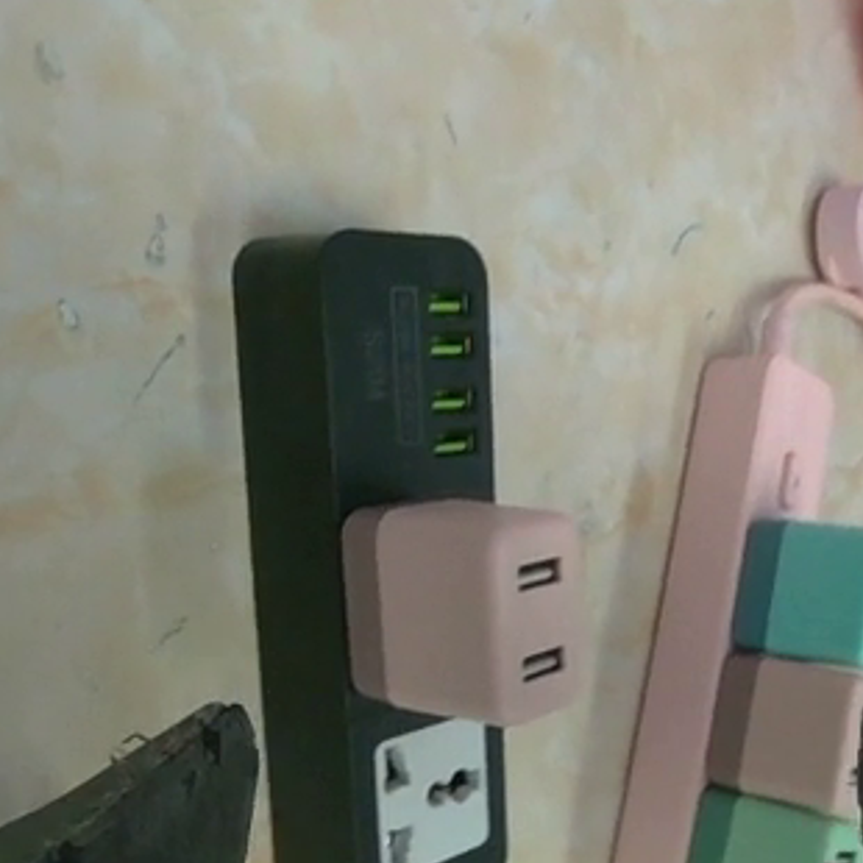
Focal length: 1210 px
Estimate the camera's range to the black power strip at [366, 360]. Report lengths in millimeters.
Approximately 253 mm.

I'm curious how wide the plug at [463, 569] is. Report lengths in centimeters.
Approximately 4.8 cm.

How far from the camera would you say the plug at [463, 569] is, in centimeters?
Approximately 22.8 cm.

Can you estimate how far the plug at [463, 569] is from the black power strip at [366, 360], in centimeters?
Approximately 5.5 cm.

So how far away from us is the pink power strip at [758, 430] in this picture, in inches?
Approximately 14.8 in.

